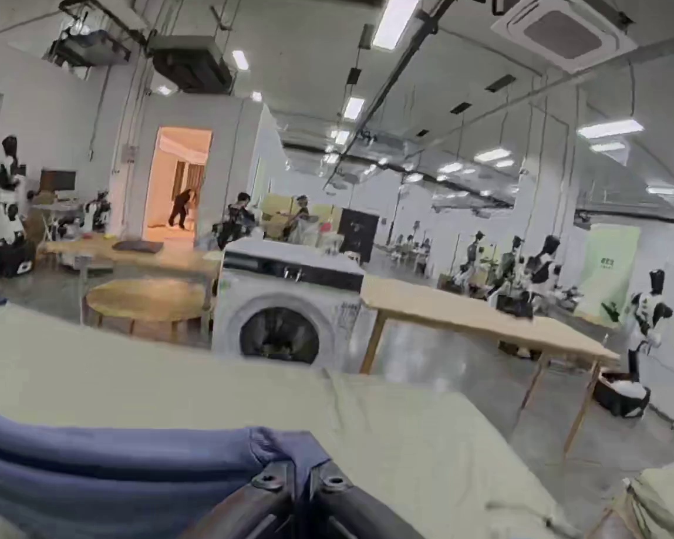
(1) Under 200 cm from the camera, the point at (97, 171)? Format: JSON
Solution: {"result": false}
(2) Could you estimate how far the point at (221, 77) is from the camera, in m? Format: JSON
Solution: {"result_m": 4.940}
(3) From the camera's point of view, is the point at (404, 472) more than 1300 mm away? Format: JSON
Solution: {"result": false}
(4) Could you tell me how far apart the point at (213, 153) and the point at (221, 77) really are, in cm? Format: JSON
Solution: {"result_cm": 141.1}
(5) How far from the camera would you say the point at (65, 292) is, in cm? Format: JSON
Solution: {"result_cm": 248.3}
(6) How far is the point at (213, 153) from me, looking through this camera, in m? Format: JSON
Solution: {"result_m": 5.675}
